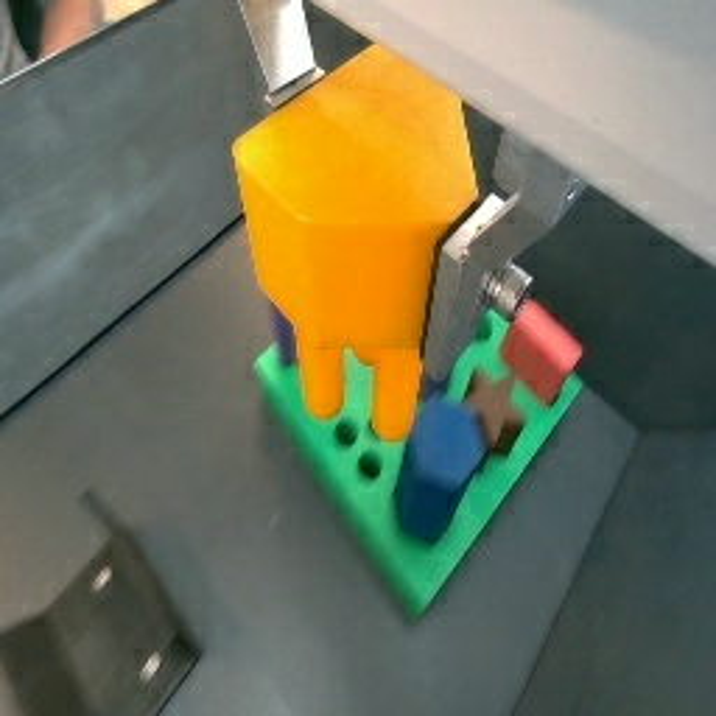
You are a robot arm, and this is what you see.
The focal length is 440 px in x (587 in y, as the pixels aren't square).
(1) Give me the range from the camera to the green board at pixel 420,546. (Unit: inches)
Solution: 14.1 in
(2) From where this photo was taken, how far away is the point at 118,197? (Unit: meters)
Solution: 0.505 m
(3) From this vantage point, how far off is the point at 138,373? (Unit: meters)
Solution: 0.483 m
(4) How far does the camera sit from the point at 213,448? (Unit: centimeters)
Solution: 44.5 cm
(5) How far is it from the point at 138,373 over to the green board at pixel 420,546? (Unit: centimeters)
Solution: 33.5 cm
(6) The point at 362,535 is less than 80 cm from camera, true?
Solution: yes
